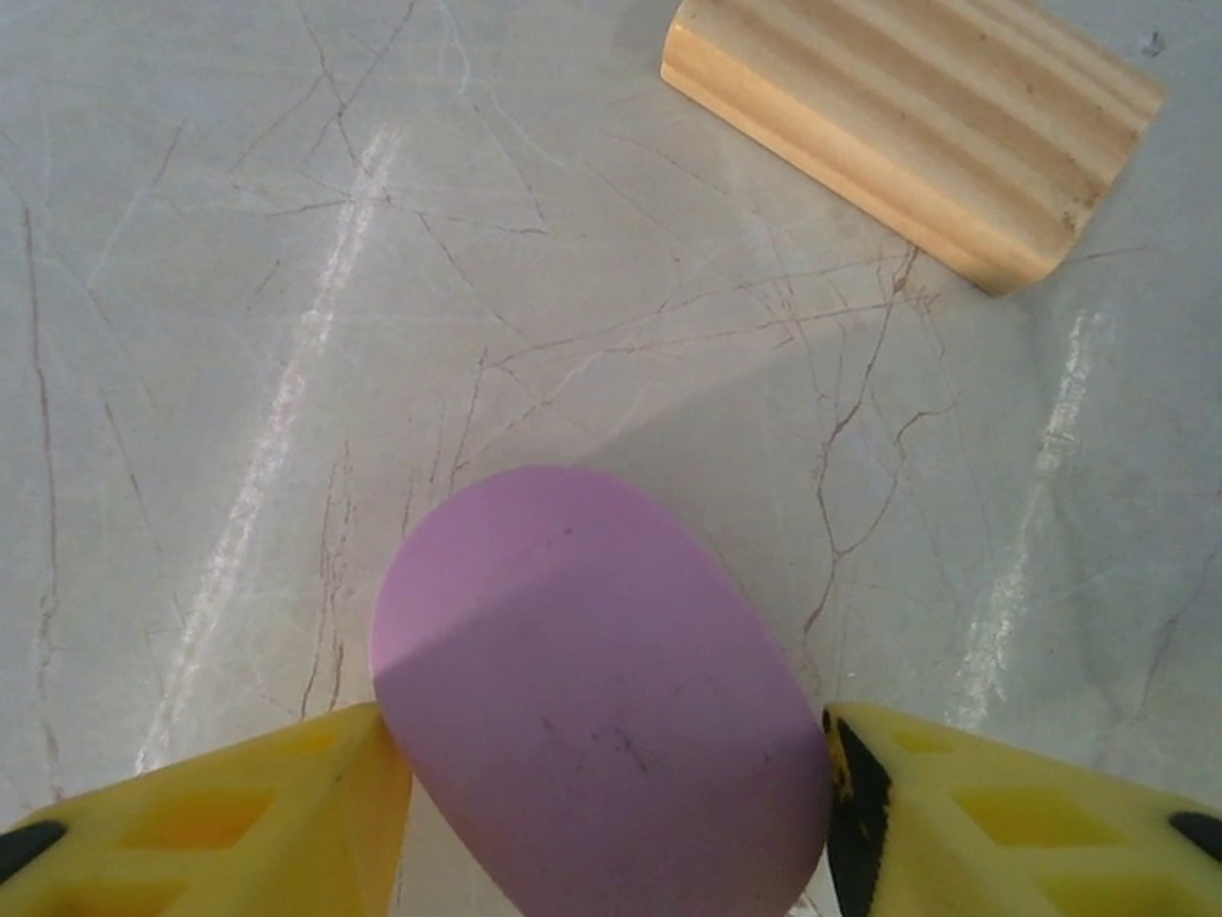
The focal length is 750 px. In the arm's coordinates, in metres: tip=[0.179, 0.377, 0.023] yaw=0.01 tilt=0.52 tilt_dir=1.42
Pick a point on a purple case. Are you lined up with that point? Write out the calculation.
Purple case: at (602, 698)
Spot straight below the gripper: (614, 744)
Offset right in the image ≈ -0.004 m
Offset up in the image ≈ 0.012 m
Image right, in the arm's axes = (cos(yaw), sin(yaw)) = (cos(0.01), sin(0.01)) = (1.000, 0.010)
Image up, in the arm's axes = (-sin(yaw), cos(yaw)) = (-0.010, 1.000)
Move = offset right · image right + offset up · image up = -0.004 · (1.000, 0.010) + 0.012 · (-0.010, 1.000) = (-0.004, 0.012) m
Target = tip + move = (0.179, 0.377) + (-0.004, 0.012) = (0.175, 0.389) m
Distance to move = √((-0.004)² + 0.012²) = 0.013 m
Lined up (within 0.02 m)? 0.013 < 0.02, so yes
